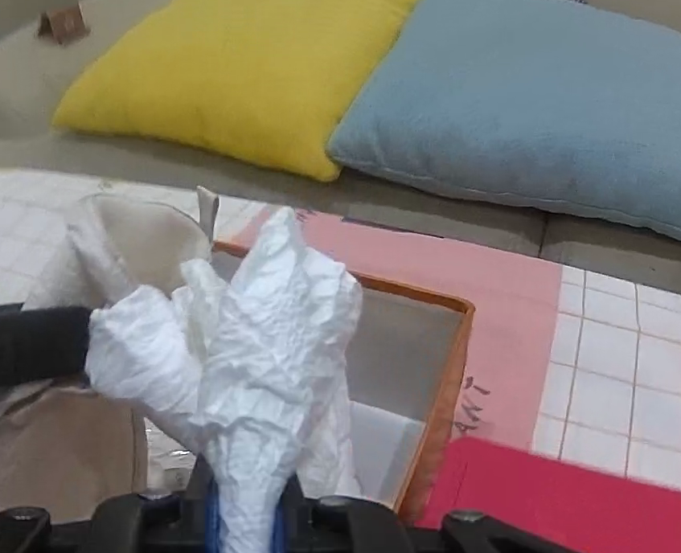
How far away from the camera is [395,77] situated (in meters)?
0.590

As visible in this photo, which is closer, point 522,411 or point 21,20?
point 522,411

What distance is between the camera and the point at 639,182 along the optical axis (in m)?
0.489

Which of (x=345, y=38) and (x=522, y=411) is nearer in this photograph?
(x=522, y=411)

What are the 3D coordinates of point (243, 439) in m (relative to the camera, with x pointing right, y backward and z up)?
(-0.018, -0.108, -0.030)

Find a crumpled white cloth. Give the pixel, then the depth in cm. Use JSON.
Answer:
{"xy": [265, 350], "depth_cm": 11.8}

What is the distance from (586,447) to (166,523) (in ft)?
1.141

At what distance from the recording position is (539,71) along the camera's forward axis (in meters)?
0.569

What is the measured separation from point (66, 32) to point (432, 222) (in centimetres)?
75.7

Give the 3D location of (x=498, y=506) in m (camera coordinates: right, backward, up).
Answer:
(0.064, -0.217, -0.087)

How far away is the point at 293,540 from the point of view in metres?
0.089

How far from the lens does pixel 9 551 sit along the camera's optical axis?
6.5 cm

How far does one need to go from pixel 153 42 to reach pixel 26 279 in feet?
1.205

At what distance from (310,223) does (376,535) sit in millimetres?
490

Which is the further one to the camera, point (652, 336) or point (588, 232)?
point (588, 232)

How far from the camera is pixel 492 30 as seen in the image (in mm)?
632

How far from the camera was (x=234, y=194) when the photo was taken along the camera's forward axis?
62.1 cm

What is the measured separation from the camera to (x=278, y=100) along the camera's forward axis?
600 mm
